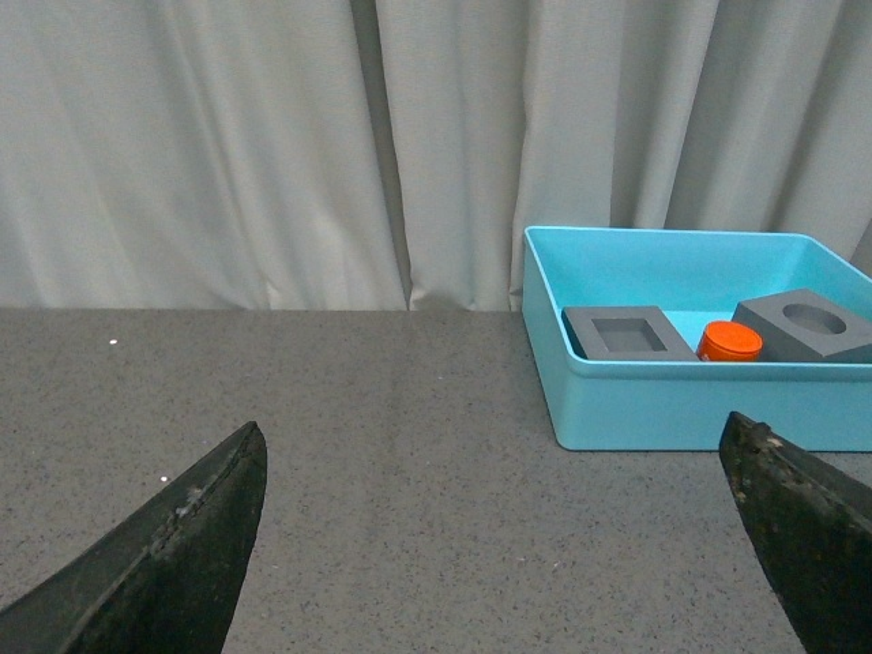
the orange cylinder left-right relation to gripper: Right
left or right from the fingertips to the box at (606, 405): Right
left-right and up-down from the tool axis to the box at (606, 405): Right 12.3 cm; down 19.0 cm
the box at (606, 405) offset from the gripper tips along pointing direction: 25.7 cm
